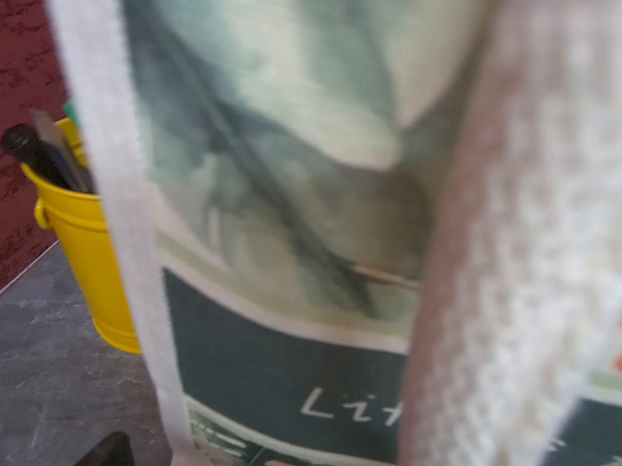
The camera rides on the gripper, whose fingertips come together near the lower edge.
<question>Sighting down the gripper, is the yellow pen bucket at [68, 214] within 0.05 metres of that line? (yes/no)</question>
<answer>no</answer>
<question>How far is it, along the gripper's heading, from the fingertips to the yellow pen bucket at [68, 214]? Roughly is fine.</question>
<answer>About 9 centimetres, forward only.</answer>
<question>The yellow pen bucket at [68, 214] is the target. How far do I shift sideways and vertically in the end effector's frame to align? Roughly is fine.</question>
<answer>It's 11 centimetres to the left and 3 centimetres up in the gripper's frame.</answer>
